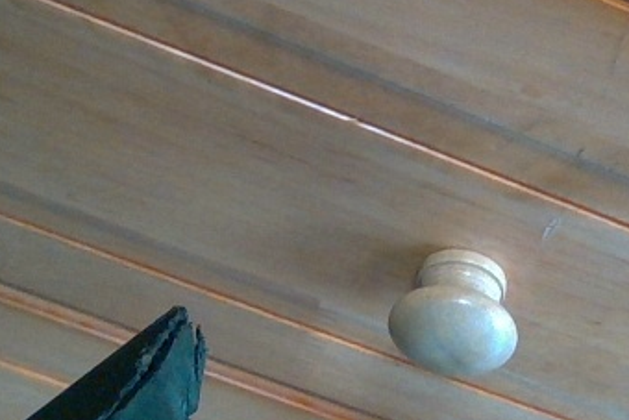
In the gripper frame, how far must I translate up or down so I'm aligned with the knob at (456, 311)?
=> Down 1.0in.
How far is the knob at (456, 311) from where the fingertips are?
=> Roughly 1.5in.
